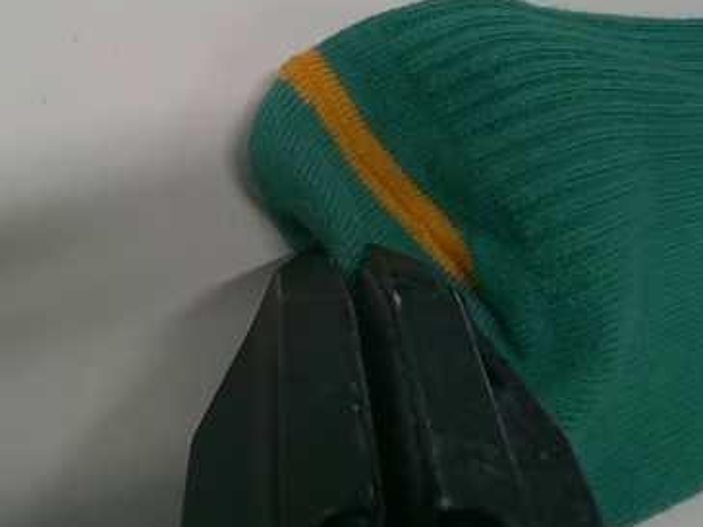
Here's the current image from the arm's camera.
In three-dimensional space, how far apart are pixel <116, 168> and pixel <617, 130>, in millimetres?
70 millimetres.

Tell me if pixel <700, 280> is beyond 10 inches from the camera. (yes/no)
No.

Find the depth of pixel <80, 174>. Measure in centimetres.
9.9 centimetres.

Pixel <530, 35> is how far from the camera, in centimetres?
10.4 centimetres.

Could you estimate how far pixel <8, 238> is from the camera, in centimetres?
9.4 centimetres.

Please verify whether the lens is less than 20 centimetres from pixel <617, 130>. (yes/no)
Yes.

